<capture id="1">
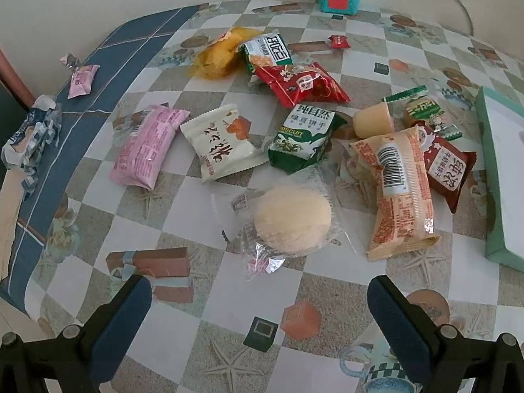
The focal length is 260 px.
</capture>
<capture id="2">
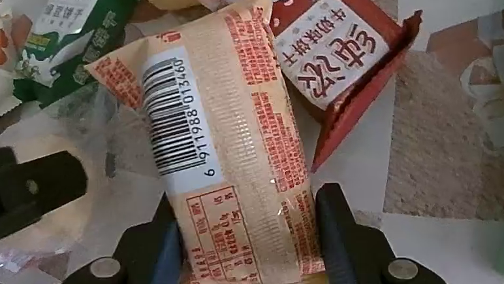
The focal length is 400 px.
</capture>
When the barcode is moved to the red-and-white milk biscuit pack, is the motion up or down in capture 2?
up

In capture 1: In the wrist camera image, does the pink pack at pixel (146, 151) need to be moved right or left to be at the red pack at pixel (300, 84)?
right

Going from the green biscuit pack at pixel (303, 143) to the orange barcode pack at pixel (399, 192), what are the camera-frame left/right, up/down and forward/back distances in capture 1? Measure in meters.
right 0.072 meters, down 0.049 meters and back 0.051 meters

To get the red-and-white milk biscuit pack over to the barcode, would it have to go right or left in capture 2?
left

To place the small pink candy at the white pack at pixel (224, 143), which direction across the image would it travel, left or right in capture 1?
right

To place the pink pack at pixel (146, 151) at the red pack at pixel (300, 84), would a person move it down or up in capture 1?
up

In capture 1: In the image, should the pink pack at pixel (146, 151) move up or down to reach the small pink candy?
up

